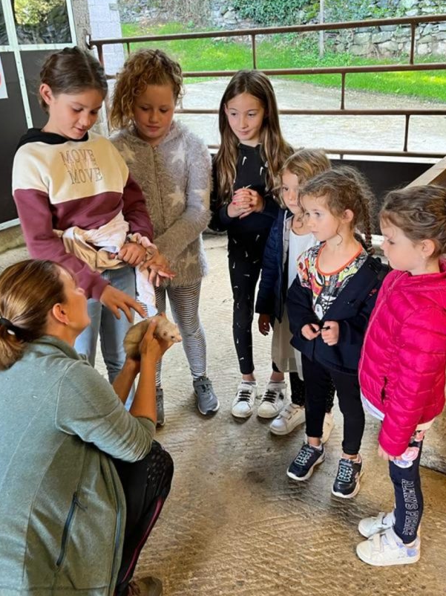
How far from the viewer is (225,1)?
15.1 meters

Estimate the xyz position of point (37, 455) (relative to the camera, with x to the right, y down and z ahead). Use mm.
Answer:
(-366, 311, 1080)

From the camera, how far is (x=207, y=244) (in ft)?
14.3

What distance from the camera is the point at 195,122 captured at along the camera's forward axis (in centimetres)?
895

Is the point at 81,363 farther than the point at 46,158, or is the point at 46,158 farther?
the point at 46,158

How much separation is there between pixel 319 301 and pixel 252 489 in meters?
0.69

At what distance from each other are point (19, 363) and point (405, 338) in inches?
33.7

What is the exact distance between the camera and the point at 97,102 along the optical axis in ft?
5.17

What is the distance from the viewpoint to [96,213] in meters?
1.64

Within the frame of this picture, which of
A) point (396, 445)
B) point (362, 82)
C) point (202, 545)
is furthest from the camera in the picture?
point (362, 82)

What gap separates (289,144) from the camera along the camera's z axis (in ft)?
6.53

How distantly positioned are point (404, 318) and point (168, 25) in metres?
16.5

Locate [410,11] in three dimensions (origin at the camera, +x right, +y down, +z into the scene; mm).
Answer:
(4535, -6940, 13394)

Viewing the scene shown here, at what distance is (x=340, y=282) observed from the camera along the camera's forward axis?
1571 millimetres

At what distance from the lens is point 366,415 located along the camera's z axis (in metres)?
2.18

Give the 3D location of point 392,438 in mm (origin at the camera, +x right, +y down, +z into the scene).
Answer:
(417, 343, 1353)

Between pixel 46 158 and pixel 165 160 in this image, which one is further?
pixel 165 160

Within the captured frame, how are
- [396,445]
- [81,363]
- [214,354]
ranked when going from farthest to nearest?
[214,354] > [396,445] > [81,363]

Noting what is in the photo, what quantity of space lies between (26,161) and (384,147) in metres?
6.05

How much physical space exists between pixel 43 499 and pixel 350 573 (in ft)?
2.93

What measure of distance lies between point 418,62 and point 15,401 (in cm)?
1261

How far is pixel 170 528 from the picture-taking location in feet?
5.59

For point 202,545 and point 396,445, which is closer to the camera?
point 396,445
